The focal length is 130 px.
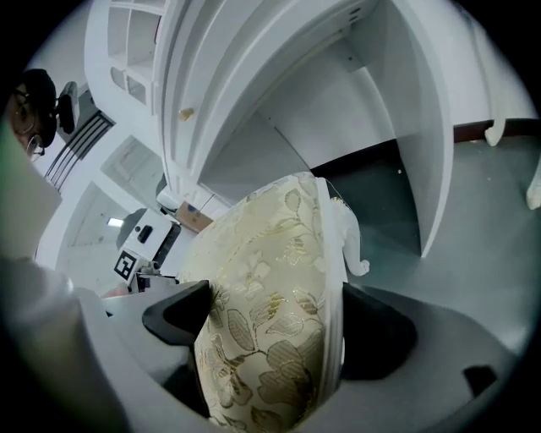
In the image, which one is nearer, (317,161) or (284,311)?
(284,311)

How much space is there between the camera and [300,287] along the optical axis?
6.6 cm

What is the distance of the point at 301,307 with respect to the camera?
60mm

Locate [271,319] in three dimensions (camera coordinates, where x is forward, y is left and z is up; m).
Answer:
(0.062, 0.000, -0.059)

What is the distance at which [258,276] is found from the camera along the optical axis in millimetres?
85

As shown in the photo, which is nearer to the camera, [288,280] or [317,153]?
[288,280]

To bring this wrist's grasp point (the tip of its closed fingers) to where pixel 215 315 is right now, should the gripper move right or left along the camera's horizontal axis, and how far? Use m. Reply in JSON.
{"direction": "left", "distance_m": 0.039}

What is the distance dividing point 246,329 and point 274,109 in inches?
25.43

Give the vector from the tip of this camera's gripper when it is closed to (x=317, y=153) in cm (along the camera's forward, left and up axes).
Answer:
(43.5, -22.4, 35.4)

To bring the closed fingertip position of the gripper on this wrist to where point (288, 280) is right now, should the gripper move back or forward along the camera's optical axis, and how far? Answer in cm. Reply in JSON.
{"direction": "back", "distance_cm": 3.4}

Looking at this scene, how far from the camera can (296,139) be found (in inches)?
20.79

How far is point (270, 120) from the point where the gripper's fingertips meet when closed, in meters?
0.616

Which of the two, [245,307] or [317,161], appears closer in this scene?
[245,307]

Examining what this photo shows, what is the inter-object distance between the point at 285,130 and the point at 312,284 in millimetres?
618

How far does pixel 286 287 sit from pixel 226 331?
0.201ft

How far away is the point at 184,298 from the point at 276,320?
0.057 meters

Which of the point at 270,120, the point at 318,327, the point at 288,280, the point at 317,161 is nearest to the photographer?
the point at 318,327

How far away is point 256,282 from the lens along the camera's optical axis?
83 millimetres

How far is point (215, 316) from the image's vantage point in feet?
0.276

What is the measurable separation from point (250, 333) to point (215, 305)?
0.136ft

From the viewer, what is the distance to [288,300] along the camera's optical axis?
0.065 meters

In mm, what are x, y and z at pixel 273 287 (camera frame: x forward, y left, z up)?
(74, -2, -44)

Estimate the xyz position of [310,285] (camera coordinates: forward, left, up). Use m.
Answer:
(0.066, -0.022, -0.038)

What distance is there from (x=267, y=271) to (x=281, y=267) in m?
0.011

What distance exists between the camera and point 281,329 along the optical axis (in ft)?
0.186

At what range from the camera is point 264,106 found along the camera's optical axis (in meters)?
0.442

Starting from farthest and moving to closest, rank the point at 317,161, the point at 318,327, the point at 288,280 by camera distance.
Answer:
the point at 317,161 → the point at 288,280 → the point at 318,327
